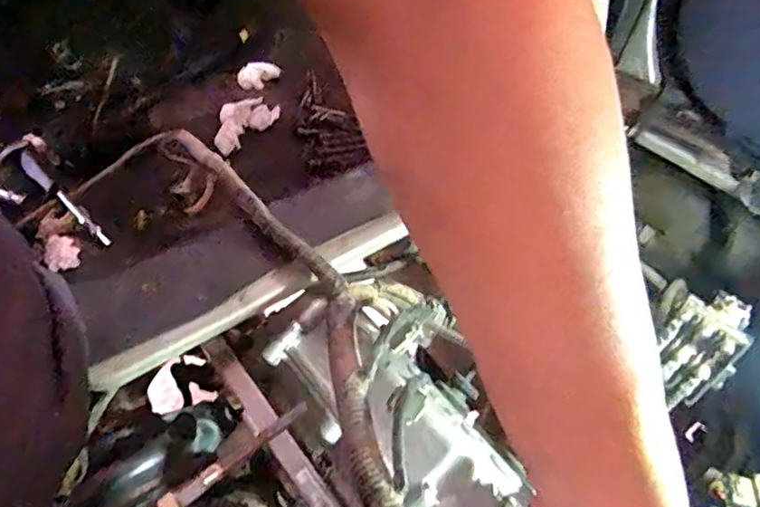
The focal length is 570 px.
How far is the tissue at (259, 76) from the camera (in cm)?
79.5
